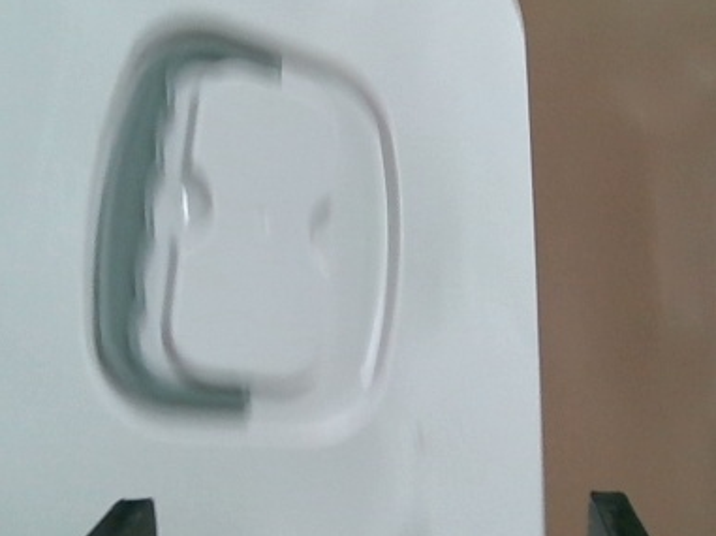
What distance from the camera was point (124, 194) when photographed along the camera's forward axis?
20.9 centimetres

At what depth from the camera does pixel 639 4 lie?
0.642m

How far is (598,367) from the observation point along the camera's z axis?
49.9 centimetres

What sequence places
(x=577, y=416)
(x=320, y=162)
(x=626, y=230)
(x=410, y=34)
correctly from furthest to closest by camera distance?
1. (x=626, y=230)
2. (x=577, y=416)
3. (x=410, y=34)
4. (x=320, y=162)

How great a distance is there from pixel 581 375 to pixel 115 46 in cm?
37.9

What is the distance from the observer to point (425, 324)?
9.88 inches

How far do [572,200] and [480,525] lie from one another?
33.7 cm

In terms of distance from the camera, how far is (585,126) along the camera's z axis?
55.6cm

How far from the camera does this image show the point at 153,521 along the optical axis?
0.155 metres

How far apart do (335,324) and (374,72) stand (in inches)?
3.67

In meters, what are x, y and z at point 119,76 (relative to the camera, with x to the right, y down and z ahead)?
(-0.068, -0.056, 0.214)

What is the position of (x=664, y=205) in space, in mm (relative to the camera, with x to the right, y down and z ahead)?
(256, -52, 586)

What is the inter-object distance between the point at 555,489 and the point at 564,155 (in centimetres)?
24.1

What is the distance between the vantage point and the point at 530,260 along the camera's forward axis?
28.2cm

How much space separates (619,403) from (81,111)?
1.370 ft

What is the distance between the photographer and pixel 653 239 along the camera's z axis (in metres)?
0.568

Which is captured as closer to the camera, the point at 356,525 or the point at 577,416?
the point at 356,525

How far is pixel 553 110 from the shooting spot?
0.541 metres

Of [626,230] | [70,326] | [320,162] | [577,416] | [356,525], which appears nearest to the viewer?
[70,326]

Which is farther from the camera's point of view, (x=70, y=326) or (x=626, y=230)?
(x=626, y=230)

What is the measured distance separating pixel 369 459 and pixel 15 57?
15.3 cm

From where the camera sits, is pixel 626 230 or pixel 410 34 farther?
pixel 626 230

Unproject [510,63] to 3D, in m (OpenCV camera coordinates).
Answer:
(0.064, -0.086, 0.298)
